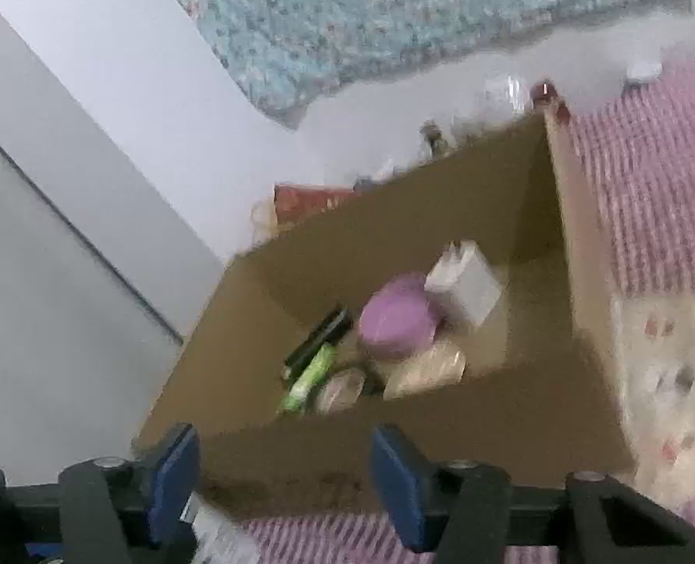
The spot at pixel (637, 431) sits 11.6 in from the camera.
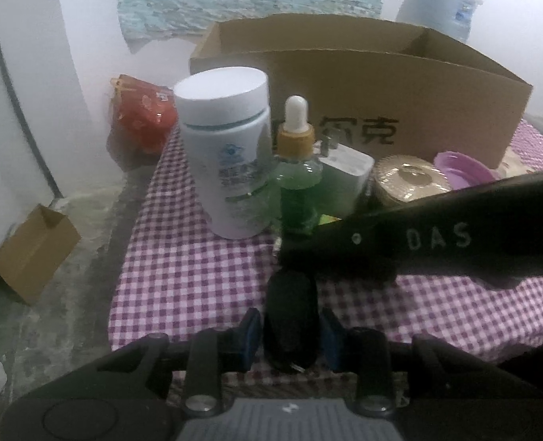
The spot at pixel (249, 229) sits 8.0 in from the camera.
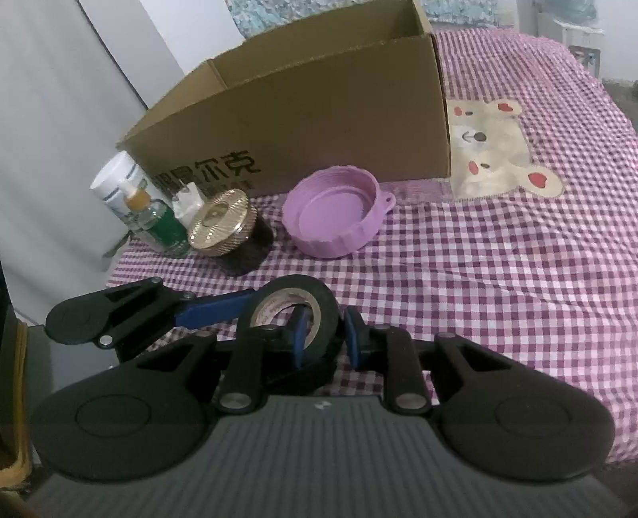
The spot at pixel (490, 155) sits 8.3 in from the camera.
